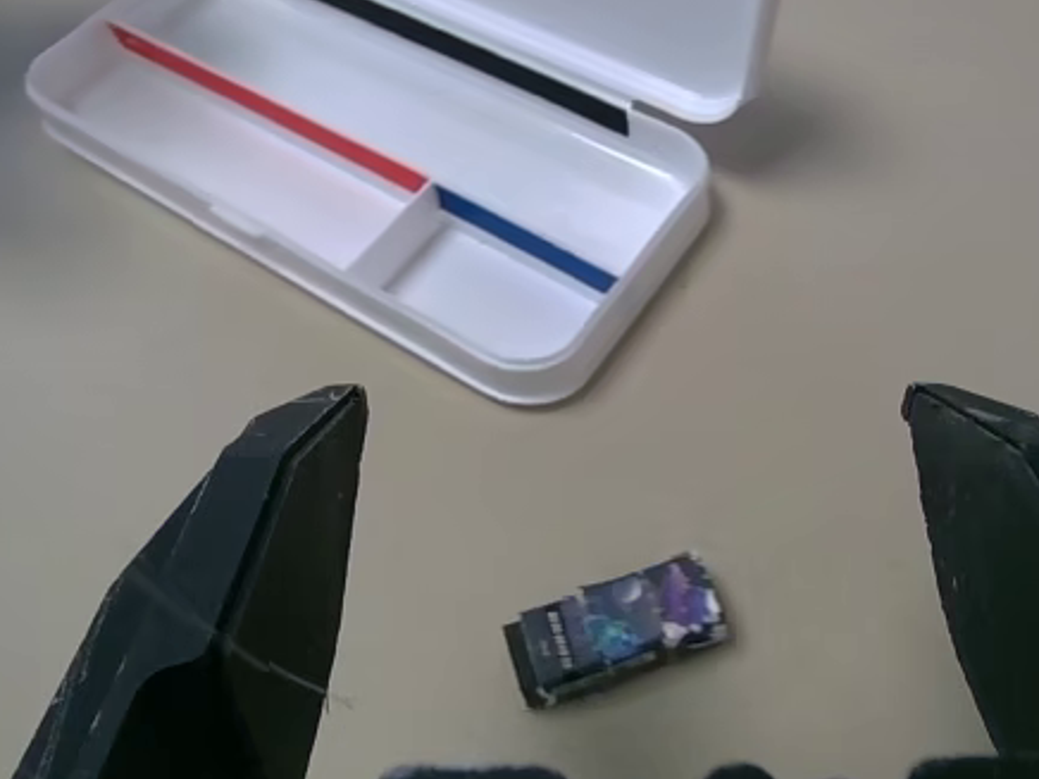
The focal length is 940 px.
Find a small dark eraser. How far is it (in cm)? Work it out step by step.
Position in the image: (582, 642)
Edge pixels: (514, 667), (715, 593)
Size in pixels = sqrt((715 - 514)^2 + (667 - 593)^2) = 214 px
True size ≈ 4.2 cm
Distance from the camera = focal length * true size / size in pixels = 940 * 4.2 / 214 = 18.4 cm
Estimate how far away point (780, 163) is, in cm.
25.3
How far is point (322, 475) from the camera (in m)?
0.104
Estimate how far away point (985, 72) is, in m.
0.264
